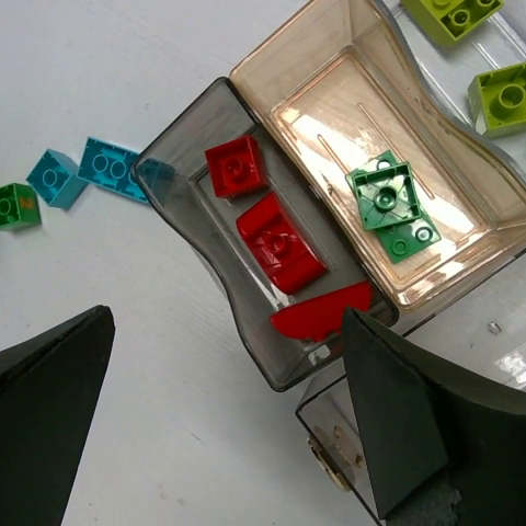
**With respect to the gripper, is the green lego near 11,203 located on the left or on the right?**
Left

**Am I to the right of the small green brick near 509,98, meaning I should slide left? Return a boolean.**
False

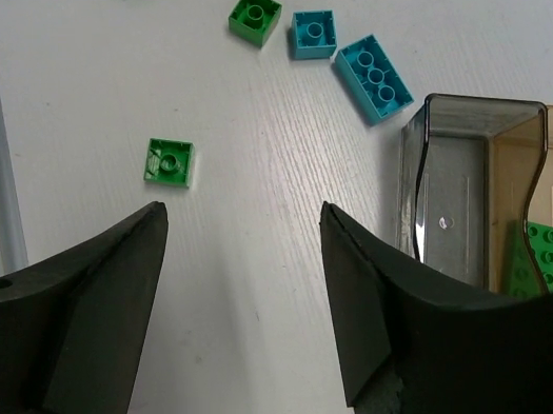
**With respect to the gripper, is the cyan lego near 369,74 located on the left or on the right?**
Right

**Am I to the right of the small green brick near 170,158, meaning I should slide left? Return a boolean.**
True

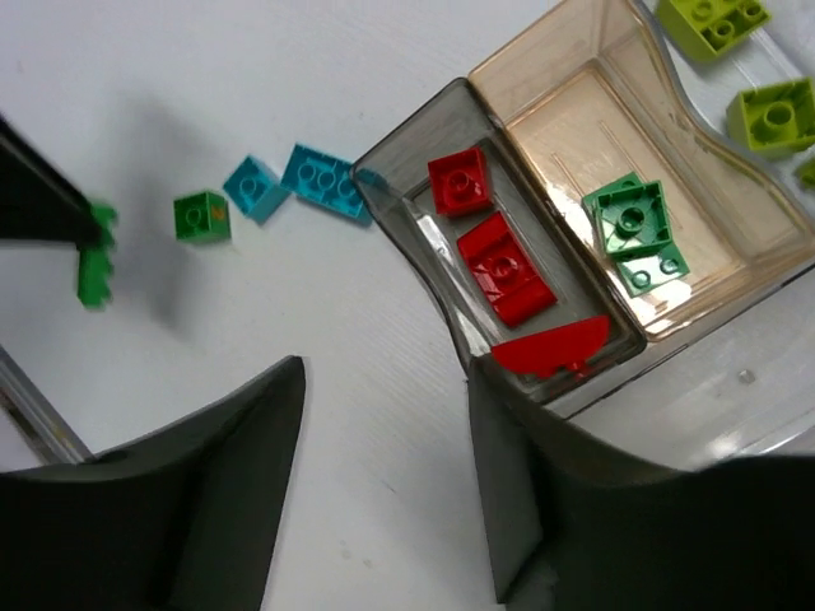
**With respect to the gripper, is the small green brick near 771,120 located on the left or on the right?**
Right

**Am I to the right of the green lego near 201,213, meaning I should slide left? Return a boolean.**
True

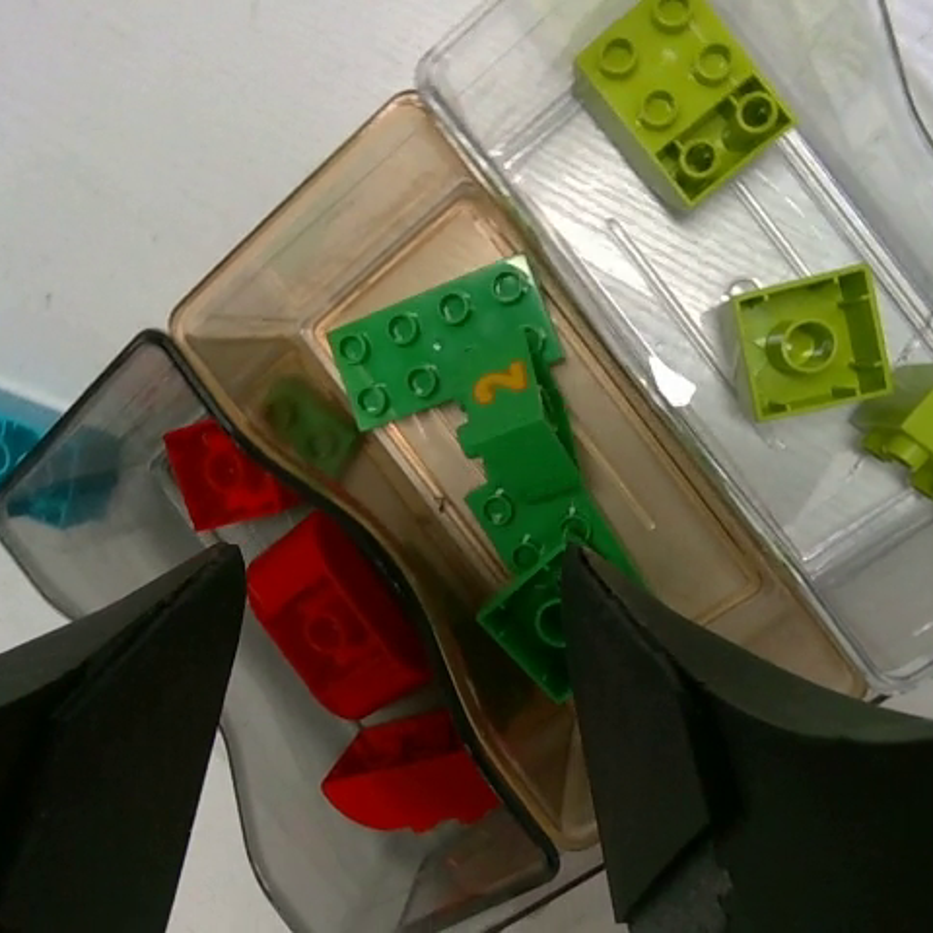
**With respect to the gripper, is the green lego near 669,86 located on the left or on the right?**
Right

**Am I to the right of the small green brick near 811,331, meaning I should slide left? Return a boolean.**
False

